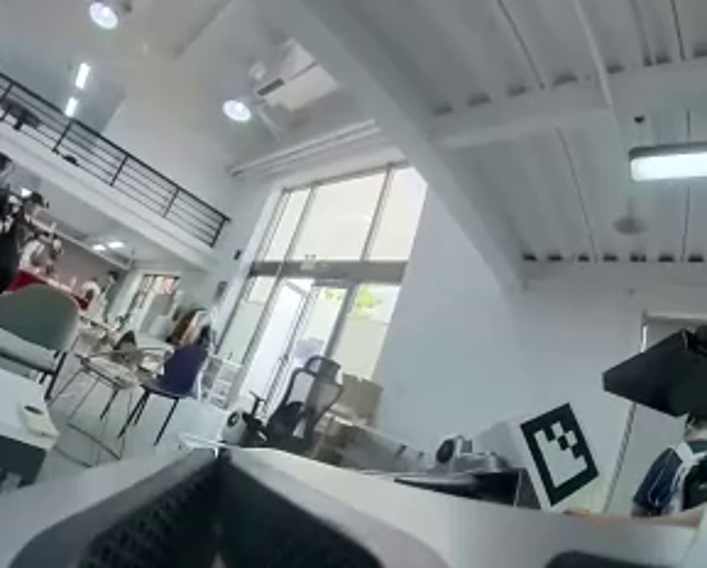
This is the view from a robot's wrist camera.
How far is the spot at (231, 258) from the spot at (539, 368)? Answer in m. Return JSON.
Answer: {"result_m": 5.63}
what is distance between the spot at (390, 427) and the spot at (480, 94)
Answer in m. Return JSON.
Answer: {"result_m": 3.69}
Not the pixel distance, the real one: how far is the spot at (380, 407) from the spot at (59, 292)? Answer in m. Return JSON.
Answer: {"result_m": 4.10}
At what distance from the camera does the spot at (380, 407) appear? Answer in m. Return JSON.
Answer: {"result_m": 4.80}
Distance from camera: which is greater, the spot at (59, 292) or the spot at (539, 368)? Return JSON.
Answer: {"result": "spot at (539, 368)"}
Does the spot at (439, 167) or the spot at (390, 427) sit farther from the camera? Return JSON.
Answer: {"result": "spot at (390, 427)"}
